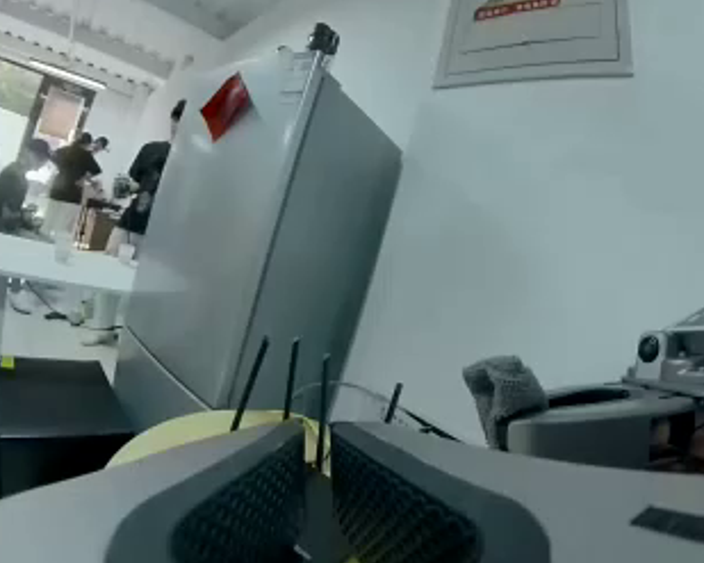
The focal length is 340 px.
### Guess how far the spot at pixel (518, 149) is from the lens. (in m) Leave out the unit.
0.670

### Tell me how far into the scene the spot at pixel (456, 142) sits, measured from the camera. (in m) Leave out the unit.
0.772

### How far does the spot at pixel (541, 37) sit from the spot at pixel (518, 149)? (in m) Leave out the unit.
0.292

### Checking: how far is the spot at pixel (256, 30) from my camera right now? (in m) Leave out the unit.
2.207

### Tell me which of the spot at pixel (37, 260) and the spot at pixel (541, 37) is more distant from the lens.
spot at pixel (37, 260)

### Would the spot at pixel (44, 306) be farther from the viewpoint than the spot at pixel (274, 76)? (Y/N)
Y

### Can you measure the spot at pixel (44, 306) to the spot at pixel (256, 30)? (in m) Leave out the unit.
2.797

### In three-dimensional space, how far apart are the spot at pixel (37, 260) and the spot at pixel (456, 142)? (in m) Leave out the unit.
1.412

